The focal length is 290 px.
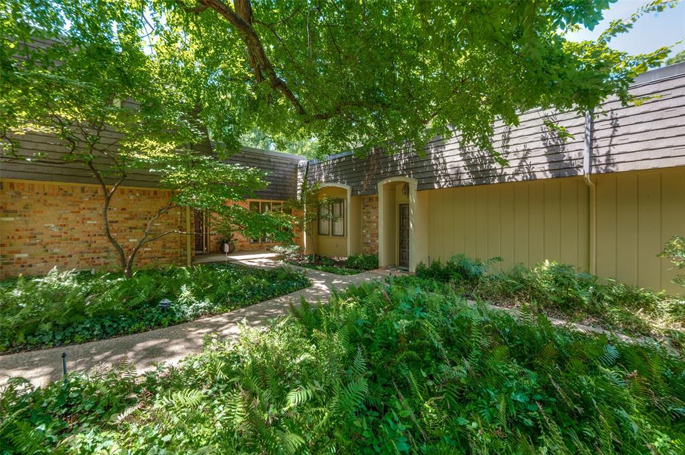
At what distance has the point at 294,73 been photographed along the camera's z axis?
253 inches

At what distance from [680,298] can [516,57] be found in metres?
4.40

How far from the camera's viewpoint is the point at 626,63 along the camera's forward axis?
3830 millimetres

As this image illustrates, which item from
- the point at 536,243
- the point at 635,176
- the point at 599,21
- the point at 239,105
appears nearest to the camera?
the point at 599,21

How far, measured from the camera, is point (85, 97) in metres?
4.42

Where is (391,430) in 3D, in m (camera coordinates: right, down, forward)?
(0.29, 1.19, 1.68)

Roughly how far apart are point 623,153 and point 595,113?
0.82 metres

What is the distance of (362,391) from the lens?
6.42 ft

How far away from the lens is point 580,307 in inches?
181

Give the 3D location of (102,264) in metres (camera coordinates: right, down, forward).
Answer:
(-6.05, 0.93, 7.24)

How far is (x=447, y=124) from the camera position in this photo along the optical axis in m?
6.71

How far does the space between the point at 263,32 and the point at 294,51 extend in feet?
2.88

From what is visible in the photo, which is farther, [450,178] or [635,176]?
[450,178]

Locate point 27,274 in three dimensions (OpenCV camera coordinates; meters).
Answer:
(-6.93, 1.05, 6.34)

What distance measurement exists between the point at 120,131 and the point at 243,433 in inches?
247

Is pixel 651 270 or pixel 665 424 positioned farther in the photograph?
pixel 651 270

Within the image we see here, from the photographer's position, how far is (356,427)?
1.75 m

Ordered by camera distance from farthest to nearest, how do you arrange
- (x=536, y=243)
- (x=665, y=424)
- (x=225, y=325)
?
(x=536, y=243) → (x=225, y=325) → (x=665, y=424)

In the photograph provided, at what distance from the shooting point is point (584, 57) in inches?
163

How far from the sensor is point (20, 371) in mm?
2980

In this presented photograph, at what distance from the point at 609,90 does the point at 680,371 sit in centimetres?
271

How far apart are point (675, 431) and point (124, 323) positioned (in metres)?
5.55

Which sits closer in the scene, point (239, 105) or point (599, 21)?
point (599, 21)
